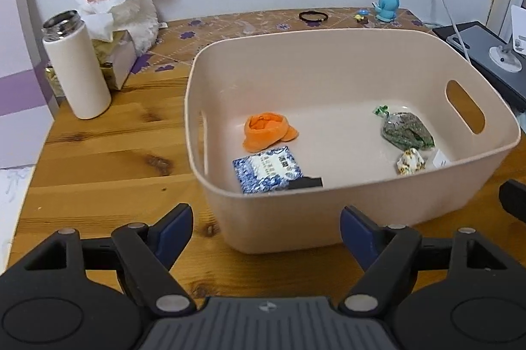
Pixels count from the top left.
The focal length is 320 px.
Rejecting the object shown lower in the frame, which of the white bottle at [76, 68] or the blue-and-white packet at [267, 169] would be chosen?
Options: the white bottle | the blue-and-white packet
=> the white bottle
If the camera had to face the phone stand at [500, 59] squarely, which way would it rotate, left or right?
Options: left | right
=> right
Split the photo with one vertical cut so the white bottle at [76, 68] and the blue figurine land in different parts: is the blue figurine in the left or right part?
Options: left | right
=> right
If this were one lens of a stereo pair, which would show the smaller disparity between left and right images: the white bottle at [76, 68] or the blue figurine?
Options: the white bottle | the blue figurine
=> the blue figurine
